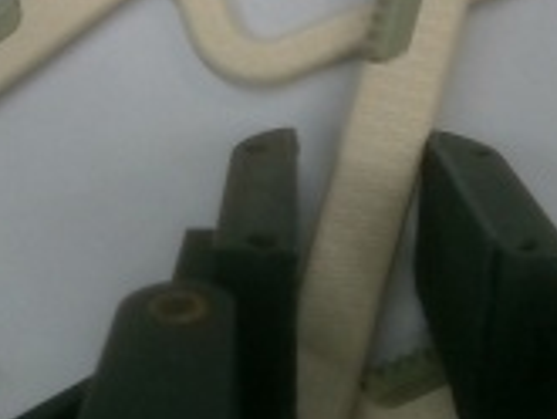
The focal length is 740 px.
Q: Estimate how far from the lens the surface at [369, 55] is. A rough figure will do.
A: 0.11 m
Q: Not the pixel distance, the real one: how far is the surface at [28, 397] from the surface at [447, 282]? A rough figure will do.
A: 0.07 m
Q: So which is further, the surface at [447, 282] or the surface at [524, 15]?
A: The surface at [524, 15]
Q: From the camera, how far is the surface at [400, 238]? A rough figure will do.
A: 0.09 m
